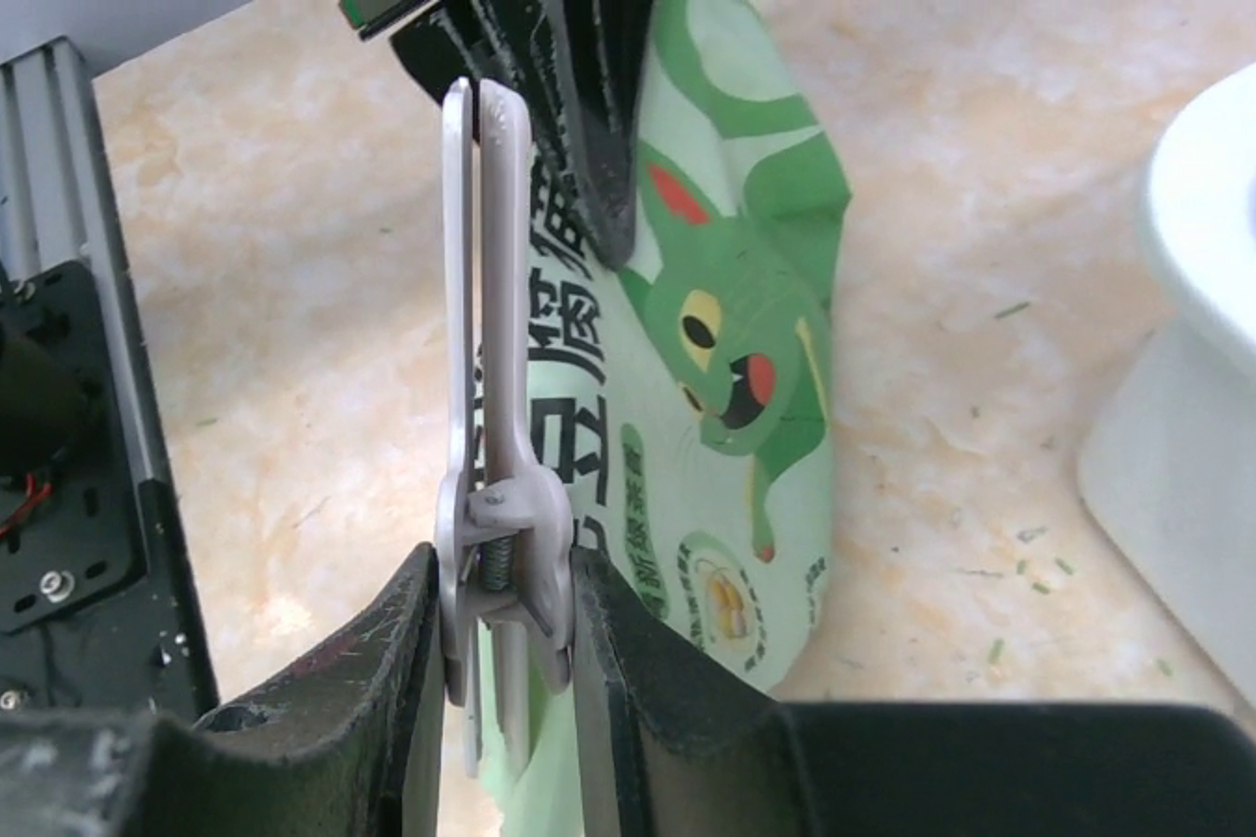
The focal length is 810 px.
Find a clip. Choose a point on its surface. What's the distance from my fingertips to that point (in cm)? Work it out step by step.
Where the fingertips would meet: at (520, 563), depth ≈ 14.9 cm
Clip: at (505, 586), depth ≈ 14.1 cm
Ahead = object depth - fingertip depth = 14.1 - 14.9 = -0.8 cm
Right of the fingertips ≈ -0.3 cm
Down from the fingertips ≈ 0.3 cm
Total distance = sqrt(ahead^2 + right^2 + down^2) = sqrt((-0.8)^2 + (-0.3)^2 + 0.3^2) = 0.9 cm
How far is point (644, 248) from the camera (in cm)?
21.7
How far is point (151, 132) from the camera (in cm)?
48.4
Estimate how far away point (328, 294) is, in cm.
40.3
